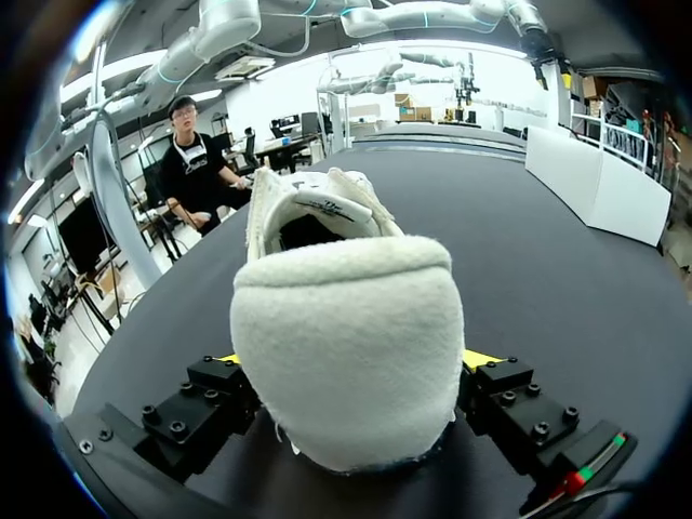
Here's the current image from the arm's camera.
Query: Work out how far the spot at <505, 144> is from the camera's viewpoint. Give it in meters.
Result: It's 0.994 m away.
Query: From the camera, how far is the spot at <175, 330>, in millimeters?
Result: Estimated at 175 mm.
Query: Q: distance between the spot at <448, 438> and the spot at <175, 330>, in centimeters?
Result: It comes to 26.1 cm.
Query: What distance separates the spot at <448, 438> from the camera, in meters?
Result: Roughly 0.094 m from the viewpoint.
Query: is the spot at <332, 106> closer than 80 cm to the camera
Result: no
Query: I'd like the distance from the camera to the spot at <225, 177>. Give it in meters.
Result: The camera is 1.306 m from the spot at <225, 177>.
